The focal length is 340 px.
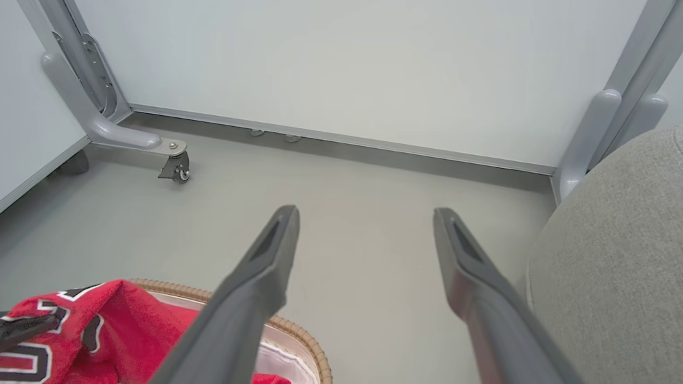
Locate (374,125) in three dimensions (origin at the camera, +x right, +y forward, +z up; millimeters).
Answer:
(64, 642, 127)

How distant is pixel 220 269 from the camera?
1.821 feet

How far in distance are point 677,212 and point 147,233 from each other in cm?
70.4

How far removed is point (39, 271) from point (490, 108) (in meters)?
0.804

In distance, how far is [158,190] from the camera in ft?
2.276

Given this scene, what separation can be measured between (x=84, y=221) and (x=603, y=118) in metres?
0.915

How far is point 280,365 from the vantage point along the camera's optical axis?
1.181 ft

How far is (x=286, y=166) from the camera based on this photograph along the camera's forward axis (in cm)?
73.1

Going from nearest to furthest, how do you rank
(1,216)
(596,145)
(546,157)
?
(596,145) < (546,157) < (1,216)

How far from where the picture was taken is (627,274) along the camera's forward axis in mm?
226

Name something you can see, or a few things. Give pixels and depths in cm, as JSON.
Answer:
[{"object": "seat", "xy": [669, 252], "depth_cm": 20.6}]

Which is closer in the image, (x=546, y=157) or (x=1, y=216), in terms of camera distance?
(x=546, y=157)

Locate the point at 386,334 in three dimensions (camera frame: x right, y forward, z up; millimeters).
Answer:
(63, 470, -200)

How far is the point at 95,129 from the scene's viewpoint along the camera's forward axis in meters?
0.672

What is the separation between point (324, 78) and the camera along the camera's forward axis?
60.3 centimetres

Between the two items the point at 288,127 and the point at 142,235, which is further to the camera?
the point at 288,127

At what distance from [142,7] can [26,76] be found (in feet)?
0.739

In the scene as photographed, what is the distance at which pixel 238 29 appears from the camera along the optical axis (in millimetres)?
585
